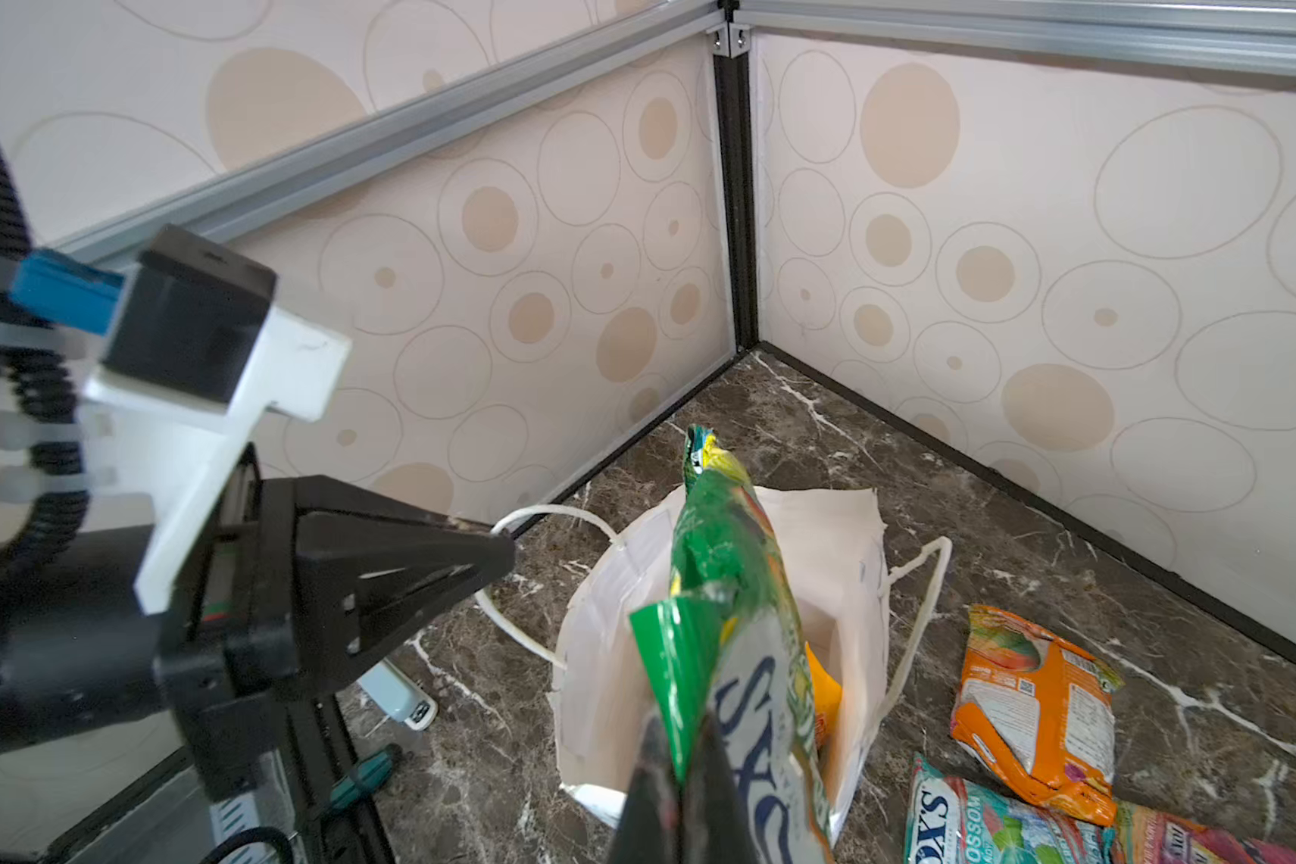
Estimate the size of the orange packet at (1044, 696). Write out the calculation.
Physical size ≈ 14.2 cm
Edge pixels: (1027, 801), (1055, 634)
Size in the image = sqrt((1055 - 1027)^2 + (801 - 634)^2) = 169 px
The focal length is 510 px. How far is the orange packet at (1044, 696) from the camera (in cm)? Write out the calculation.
Depth = focal length * physical size / size in the image = 510 * 14.2 / 169 = 42.9 cm
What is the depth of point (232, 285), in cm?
12.3
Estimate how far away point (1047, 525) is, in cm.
57.3
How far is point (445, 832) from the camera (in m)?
0.47
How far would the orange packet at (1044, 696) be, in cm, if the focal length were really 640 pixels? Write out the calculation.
Depth = focal length * physical size / size in the image = 640 * 14.2 / 169 = 53.8 cm
